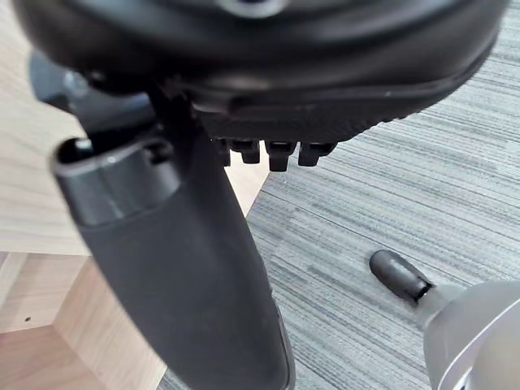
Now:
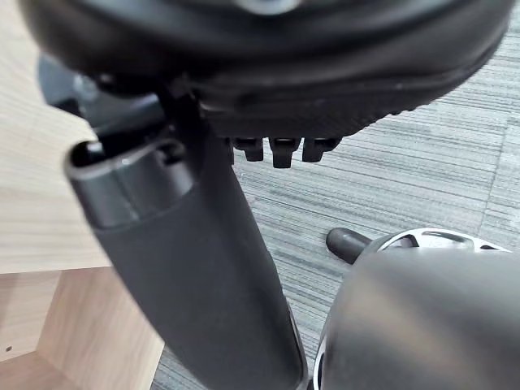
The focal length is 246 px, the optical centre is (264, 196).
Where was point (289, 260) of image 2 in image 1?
[323, 278]
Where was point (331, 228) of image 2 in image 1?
[375, 251]
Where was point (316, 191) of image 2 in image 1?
[362, 211]
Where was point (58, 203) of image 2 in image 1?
hidden
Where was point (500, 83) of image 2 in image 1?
out of view
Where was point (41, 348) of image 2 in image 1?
[57, 323]
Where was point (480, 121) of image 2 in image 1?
out of view
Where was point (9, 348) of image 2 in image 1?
[28, 319]
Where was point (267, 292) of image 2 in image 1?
on the gripper
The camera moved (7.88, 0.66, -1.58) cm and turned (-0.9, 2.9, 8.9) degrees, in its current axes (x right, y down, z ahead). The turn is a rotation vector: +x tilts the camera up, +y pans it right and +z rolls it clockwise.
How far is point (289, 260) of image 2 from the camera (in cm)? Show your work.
In image 1: (323, 278)
Lens distortion: small
With the camera's turn undone = (323, 278) rotated by (0.9, -2.9, -8.9) degrees = (321, 264)
Parallax in x = 321 - 289 = 32 px
Pixels from centre = 321 - 264 = 57 px
Depth = (focal length * move right - pixels from centre * move ahead) / parallax = (246 * 7.88 - 57 * (-1.58)) / 32 = (1938.48 - (-90.06)) / 32 = 2028.54 / 32 = 63.4 cm
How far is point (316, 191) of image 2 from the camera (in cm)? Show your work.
In image 1: (362, 211)
Lens distortion: small
With the camera's turn undone = (362, 211) rotated by (0.9, -2.9, -8.9) degrees = (349, 193)
Parallax in x = 349 - 316 = 33 px
Pixels from centre = 349 - 264 = 85 px
Depth = (focal length * move right - pixels from centre * move ahead) / parallax = (246 * 7.88 - 85 * (-1.58)) / 33 = (1938.48 - (-134.3)) / 33 = 2072.78 / 33 = 62.8 cm
